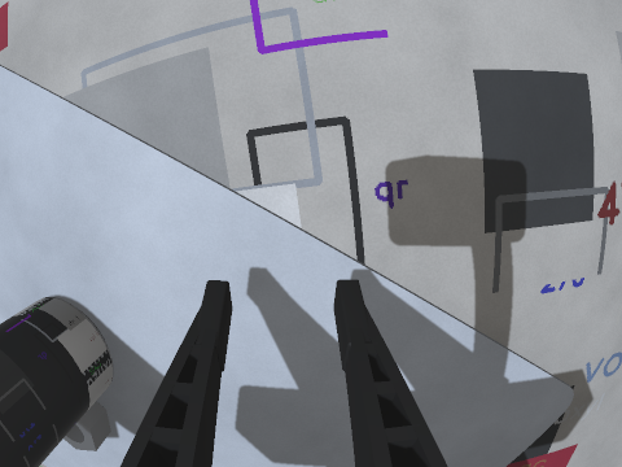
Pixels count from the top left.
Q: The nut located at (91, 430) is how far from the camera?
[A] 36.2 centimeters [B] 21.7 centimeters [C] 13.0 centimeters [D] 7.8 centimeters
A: C
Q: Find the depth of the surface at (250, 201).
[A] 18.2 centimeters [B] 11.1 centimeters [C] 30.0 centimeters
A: B
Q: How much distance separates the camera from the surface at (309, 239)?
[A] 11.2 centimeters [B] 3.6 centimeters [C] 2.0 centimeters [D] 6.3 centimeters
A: A
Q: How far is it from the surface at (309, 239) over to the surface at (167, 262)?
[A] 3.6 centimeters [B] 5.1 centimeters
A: B
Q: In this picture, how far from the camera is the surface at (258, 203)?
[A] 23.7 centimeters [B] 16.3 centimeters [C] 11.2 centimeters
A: C
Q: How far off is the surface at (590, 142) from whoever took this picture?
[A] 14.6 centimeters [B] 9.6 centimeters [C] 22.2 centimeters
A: B
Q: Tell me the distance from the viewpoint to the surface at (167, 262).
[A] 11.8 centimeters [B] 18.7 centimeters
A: A
